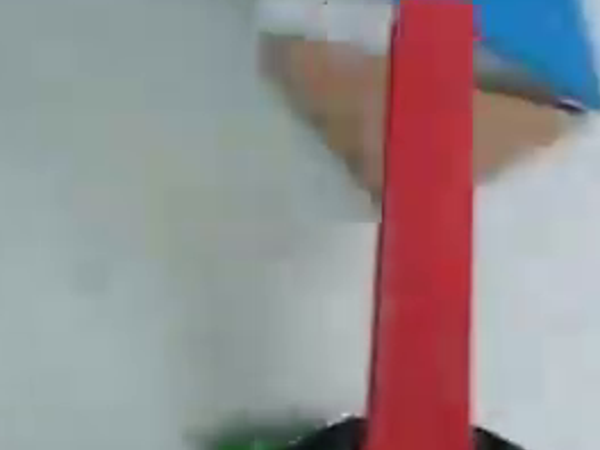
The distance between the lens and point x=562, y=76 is 5.8 inches.
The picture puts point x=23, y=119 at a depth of 6.7 inches.
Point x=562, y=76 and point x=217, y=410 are 3.3 inches apart.
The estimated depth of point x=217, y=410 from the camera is 7.2 inches.
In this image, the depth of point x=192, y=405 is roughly 7.2 inches.
